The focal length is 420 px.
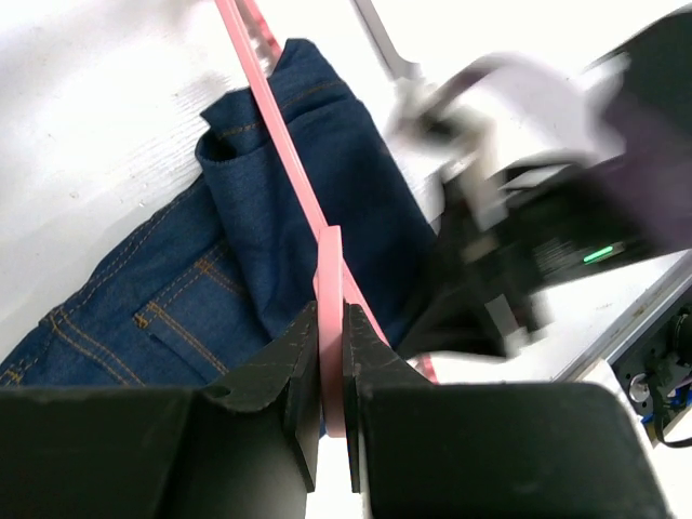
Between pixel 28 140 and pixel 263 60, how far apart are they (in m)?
0.16

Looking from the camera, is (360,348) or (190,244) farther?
(190,244)

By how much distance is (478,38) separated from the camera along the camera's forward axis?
35.8 centimetres

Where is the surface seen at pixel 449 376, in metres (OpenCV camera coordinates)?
(0.089, 0.099, 0.374)

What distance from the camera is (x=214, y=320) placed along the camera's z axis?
0.28 meters

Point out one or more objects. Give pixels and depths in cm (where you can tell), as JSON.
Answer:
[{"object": "denim", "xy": [324, 184], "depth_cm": 30.2}, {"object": "pink strip", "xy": [284, 151]}]

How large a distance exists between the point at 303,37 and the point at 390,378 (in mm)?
304

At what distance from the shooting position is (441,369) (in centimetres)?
37.1

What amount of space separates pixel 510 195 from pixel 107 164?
0.845 ft

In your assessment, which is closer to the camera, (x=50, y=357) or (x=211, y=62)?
(x=50, y=357)

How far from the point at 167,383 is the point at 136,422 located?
26.7 cm

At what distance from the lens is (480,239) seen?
0.21m

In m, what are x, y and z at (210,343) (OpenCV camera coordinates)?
(-0.091, 0.051, 0.278)

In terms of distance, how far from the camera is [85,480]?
29 mm

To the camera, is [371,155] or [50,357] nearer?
[50,357]

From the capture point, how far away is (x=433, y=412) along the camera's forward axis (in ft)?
0.10

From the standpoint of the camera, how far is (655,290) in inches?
17.33

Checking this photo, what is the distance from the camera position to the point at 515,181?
0.796ft
